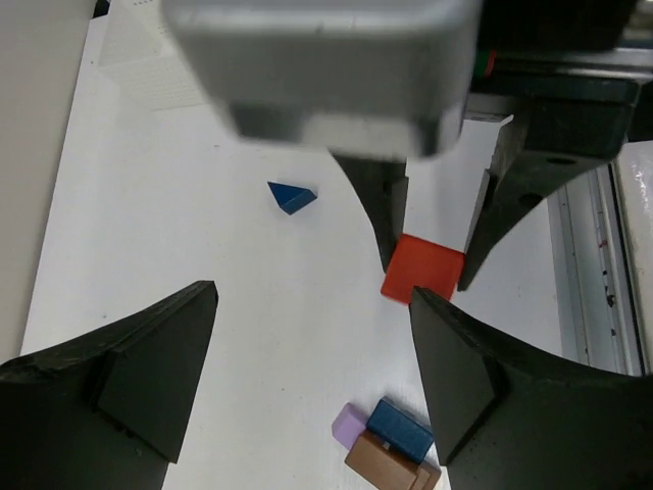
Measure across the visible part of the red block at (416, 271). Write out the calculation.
Actual size ≈ 3.0 cm
Edge pixels: (390, 263), (455, 285)
Size in pixels = √((455 - 390)² + (285 - 263)²) = 69 px
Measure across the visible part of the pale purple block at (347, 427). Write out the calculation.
Actual size ≈ 3.5 cm
Edge pixels: (338, 440), (360, 410)
Size in pixels = √((360 - 338)² + (440 - 410)²) = 37 px
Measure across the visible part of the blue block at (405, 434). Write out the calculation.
Actual size ≈ 5.7 cm
Edge pixels: (373, 412), (427, 449)
Size in pixels = √((427 - 373)² + (449 - 412)²) = 65 px
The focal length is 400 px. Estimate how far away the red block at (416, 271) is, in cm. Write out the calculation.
Distance from the camera = focal length × actual size / size in pixels = 400 × 3.0 / 69 = 17.4 cm
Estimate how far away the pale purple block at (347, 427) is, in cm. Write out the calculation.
Distance from the camera = focal length × actual size / size in pixels = 400 × 3.5 / 37 = 37.8 cm
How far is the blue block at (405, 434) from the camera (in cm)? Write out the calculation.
Distance from the camera = focal length × actual size / size in pixels = 400 × 5.7 / 65 = 35.1 cm
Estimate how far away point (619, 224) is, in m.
0.39
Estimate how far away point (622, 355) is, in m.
0.36
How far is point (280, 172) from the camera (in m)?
0.51
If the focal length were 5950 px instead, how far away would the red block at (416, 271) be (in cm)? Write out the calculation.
Distance from the camera = focal length × actual size / size in pixels = 5950 × 3.0 / 69 = 258.7 cm
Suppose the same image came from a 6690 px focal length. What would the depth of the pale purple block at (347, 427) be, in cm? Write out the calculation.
Distance from the camera = focal length × actual size / size in pixels = 6690 × 3.5 / 37 = 632.8 cm
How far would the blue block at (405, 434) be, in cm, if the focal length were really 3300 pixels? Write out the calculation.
Distance from the camera = focal length × actual size / size in pixels = 3300 × 5.7 / 65 = 289.4 cm
